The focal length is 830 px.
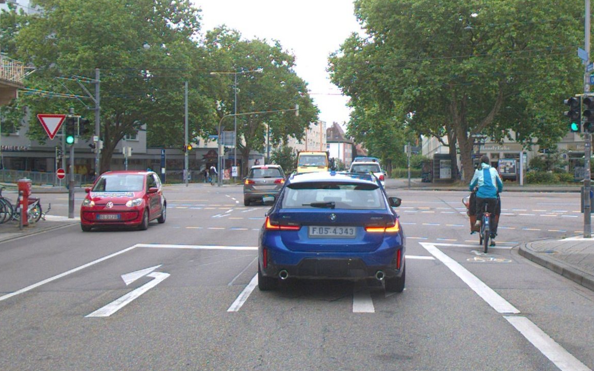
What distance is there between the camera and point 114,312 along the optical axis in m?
9.22

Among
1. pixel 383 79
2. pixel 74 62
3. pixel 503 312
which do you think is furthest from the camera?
pixel 74 62

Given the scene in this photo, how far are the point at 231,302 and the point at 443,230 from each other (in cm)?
1221

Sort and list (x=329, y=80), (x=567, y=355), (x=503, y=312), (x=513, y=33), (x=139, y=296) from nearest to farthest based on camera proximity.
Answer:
(x=567, y=355) < (x=503, y=312) < (x=139, y=296) < (x=513, y=33) < (x=329, y=80)

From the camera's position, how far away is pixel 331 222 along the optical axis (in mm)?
9336

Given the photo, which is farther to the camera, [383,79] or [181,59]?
[181,59]

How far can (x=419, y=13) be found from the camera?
192 feet

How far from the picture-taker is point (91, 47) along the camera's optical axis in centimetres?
7679

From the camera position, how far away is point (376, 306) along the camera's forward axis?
916cm

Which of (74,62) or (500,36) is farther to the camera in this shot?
(74,62)

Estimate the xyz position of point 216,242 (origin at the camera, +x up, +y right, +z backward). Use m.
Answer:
(-1.16, -1.71, -17.90)

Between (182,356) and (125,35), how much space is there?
74.0 m

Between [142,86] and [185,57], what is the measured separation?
5.46 metres

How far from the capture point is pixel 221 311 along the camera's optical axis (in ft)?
29.4

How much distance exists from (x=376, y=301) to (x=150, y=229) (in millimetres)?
13092

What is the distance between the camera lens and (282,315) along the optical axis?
879 cm

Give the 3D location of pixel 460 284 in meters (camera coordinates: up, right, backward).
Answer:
(-1.28, 2.20, -11.05)

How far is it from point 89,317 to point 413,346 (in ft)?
11.9

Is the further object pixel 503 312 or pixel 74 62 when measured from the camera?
pixel 74 62

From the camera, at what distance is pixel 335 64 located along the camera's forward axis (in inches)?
2511

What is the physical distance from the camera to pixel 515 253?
15.5 m

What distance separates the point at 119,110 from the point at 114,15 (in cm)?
852

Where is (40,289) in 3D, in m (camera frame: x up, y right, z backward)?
(-1.31, -3.40, -11.40)
